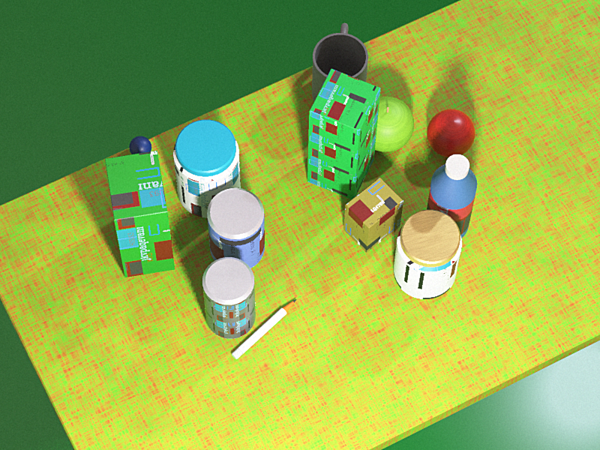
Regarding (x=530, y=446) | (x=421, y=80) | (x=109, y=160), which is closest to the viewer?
(x=109, y=160)

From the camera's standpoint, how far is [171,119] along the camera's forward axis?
358.7cm

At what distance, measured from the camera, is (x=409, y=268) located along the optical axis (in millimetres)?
2344

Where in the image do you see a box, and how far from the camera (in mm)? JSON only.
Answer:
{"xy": [373, 214], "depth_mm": 2386}

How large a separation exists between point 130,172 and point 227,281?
0.608ft

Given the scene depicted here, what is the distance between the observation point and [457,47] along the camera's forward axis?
101.98 inches

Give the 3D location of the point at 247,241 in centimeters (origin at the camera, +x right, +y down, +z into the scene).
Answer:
(-6.8, 2.2, 235.5)

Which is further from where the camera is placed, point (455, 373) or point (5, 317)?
point (5, 317)

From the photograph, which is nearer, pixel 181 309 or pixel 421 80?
pixel 181 309

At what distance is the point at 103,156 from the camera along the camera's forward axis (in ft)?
11.64

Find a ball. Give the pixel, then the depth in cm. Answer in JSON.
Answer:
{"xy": [451, 133], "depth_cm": 245.8}

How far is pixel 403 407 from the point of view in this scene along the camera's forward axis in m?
2.35

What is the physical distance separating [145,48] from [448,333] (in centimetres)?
144.7

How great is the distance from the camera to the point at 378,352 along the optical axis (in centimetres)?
238.5

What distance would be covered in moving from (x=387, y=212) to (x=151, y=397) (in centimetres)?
39.2

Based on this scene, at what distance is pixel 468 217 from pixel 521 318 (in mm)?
152

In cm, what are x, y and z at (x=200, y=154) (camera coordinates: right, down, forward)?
(-12.9, -9.2, 236.1)

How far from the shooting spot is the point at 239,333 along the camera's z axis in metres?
2.38

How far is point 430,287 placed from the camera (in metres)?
2.38
